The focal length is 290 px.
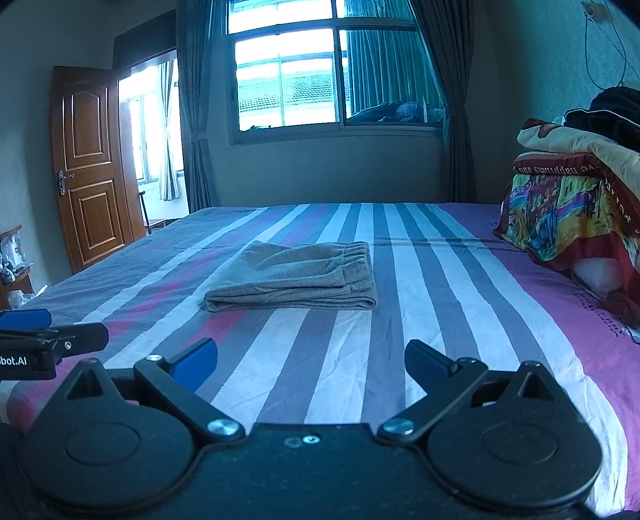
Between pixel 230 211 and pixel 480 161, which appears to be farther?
pixel 480 161

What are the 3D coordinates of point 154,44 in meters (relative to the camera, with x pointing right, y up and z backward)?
(-1.301, 1.941, -1.691)

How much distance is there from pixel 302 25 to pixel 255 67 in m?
0.514

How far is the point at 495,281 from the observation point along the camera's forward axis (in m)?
0.505

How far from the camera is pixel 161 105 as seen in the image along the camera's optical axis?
3.105 meters

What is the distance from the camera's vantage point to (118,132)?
6.551 feet

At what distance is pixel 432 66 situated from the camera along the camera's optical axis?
4.987 ft

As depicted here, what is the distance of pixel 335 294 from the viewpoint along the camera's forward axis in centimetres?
47.0

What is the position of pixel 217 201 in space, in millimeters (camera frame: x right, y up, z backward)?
(-660, 527, -2051)

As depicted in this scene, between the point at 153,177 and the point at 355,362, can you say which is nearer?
the point at 355,362

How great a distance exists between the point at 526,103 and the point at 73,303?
2285 millimetres

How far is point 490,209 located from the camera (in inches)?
43.74

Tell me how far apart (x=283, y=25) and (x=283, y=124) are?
0.855 metres

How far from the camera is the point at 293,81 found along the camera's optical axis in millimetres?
1984

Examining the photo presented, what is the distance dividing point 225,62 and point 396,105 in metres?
1.372

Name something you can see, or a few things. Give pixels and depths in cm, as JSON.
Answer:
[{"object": "bed", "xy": [460, 304], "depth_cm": 43.9}, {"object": "brown door", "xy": [90, 168], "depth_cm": 177.9}]

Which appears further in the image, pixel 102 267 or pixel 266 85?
pixel 266 85

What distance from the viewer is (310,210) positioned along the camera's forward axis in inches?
48.38
